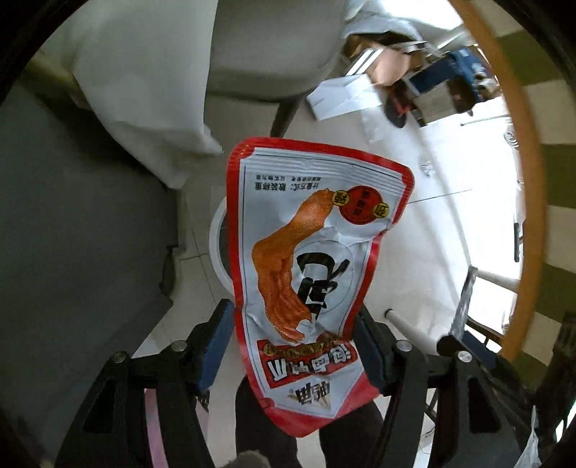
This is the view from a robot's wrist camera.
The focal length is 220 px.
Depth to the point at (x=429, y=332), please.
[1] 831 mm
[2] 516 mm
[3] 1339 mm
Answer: 1
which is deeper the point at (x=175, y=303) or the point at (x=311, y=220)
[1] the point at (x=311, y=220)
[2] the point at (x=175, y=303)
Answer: 2
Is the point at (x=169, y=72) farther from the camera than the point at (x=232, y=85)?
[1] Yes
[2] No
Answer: 2
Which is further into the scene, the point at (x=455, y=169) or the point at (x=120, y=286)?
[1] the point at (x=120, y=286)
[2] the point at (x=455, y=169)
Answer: 2
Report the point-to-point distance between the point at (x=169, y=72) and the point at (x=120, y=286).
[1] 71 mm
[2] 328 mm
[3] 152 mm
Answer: 2
